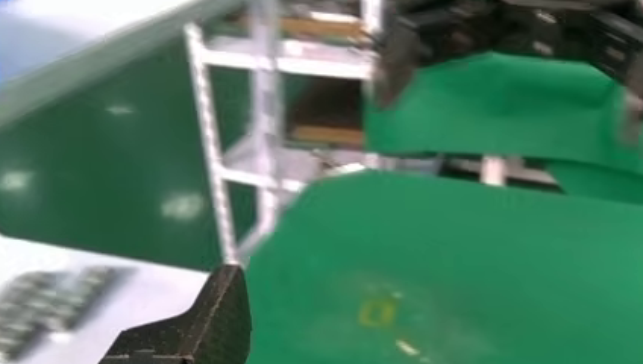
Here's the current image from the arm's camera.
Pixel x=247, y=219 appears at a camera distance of 219.6 centimetres.
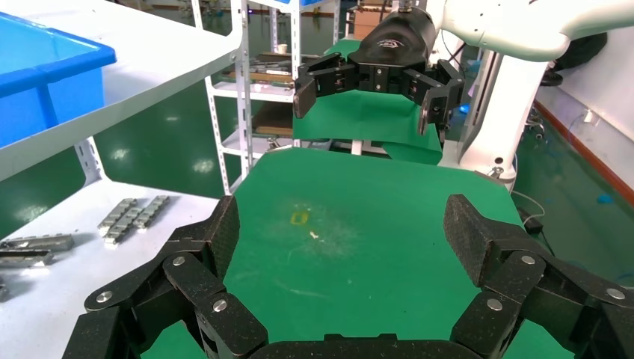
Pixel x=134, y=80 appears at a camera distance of 40.3 centimetres.
